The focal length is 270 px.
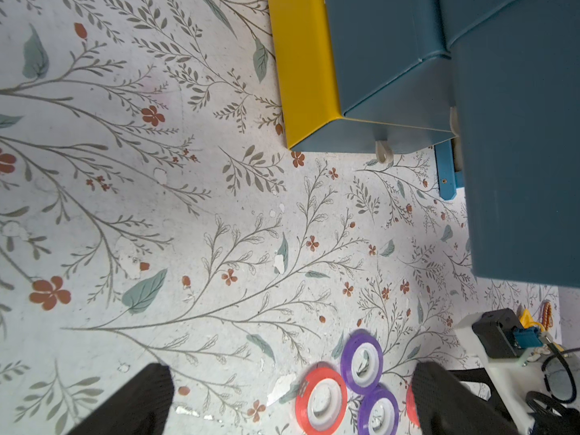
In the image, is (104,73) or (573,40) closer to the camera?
(573,40)

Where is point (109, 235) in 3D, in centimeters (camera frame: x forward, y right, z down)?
(18.3, -11.8, 1.1)

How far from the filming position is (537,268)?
0.106 meters

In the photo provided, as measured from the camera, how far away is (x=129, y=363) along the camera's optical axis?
0.179 m

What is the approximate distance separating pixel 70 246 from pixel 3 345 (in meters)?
0.057

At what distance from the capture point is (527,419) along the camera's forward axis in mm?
242

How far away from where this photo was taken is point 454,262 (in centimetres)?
37.4

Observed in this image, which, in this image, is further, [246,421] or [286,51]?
[286,51]

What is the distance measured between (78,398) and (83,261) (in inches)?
3.01

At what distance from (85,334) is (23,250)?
5.7 cm

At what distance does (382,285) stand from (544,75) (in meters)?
0.234

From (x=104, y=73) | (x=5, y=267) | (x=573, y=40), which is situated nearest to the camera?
(x=573, y=40)

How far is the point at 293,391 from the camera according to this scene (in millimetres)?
234

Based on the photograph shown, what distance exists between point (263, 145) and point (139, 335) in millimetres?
169

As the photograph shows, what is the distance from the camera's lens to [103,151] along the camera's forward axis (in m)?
0.187

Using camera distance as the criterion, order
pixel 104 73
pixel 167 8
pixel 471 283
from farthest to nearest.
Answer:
pixel 471 283
pixel 167 8
pixel 104 73

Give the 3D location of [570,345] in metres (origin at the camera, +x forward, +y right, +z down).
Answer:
(0.600, 0.654, 0.279)

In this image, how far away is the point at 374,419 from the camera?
27.3 cm

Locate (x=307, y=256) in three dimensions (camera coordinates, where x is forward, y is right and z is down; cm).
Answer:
(25.7, 1.6, 3.5)

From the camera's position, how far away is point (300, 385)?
0.237 metres

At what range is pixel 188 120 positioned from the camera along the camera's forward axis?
0.218 metres

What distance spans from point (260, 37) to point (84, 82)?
0.152 metres
